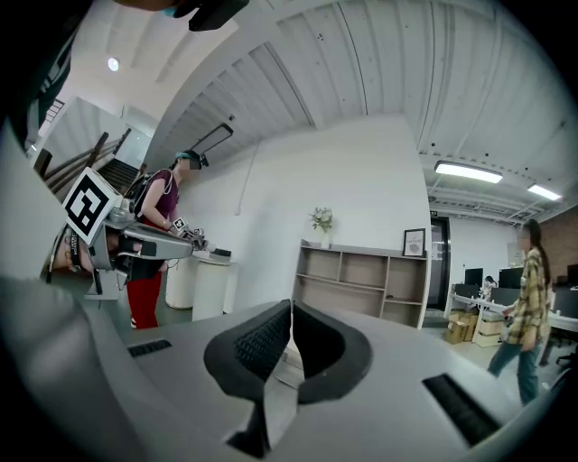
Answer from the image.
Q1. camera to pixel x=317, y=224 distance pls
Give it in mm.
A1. About 1040 mm

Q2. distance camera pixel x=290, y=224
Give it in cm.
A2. About 133.0 cm

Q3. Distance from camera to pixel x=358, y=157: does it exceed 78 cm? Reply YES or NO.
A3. YES

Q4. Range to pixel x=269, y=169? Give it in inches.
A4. About 67.1 in

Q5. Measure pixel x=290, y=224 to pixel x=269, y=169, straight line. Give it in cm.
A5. About 89.0 cm

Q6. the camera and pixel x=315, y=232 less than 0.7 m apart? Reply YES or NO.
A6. NO

